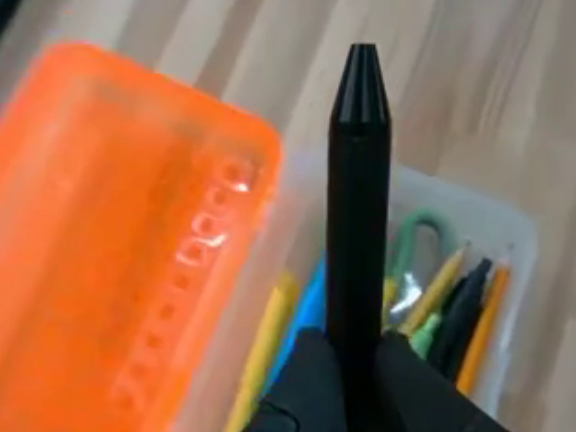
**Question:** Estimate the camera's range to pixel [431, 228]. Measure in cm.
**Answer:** 31.2 cm

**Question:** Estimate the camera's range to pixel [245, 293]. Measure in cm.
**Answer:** 30.3 cm

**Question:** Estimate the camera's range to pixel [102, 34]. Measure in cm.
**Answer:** 37.7 cm

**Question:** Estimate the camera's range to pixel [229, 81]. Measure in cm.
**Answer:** 36.5 cm

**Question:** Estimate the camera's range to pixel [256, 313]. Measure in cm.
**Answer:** 30.4 cm

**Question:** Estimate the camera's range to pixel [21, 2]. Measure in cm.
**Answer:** 38.5 cm

